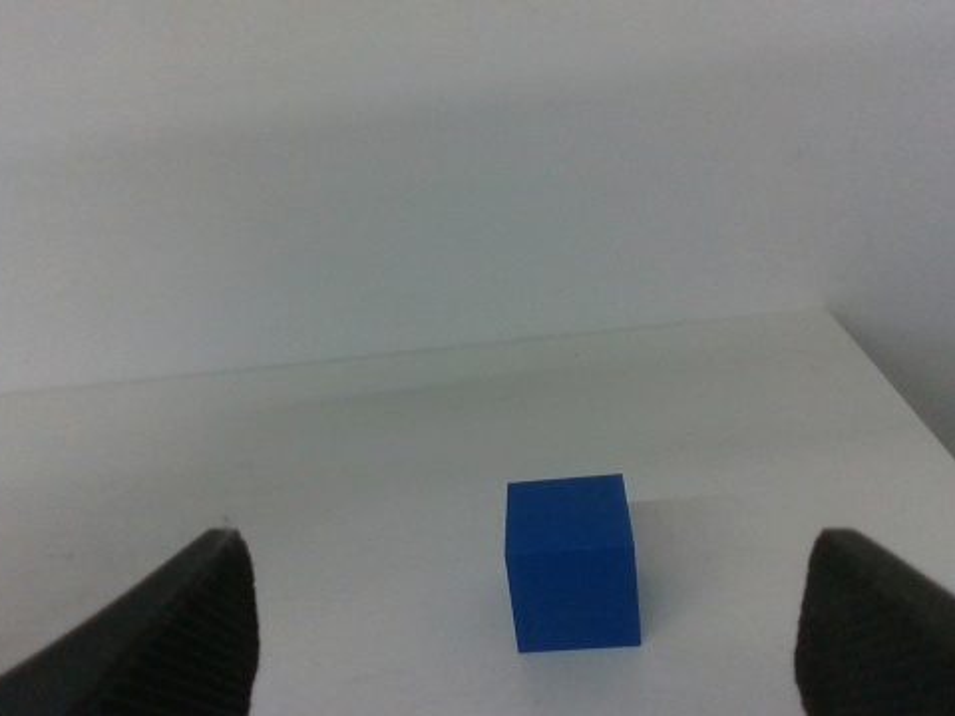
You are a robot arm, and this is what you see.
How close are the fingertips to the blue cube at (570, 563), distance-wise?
About 9.0 in straight-line.
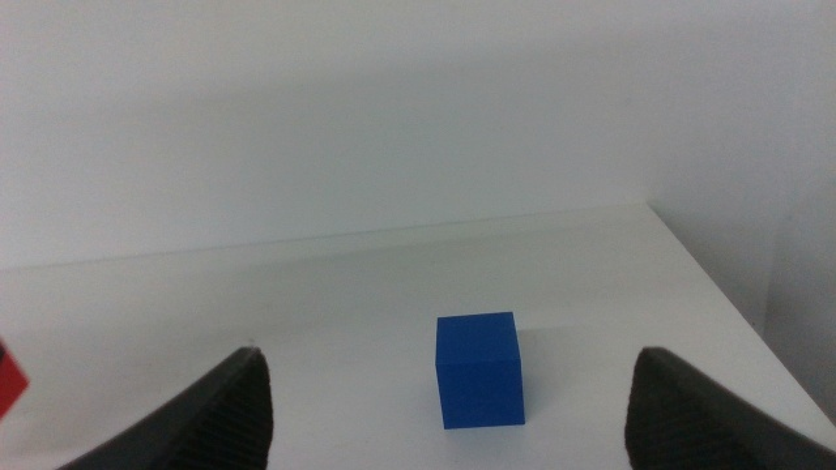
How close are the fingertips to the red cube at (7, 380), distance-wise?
About 13.7 in straight-line.
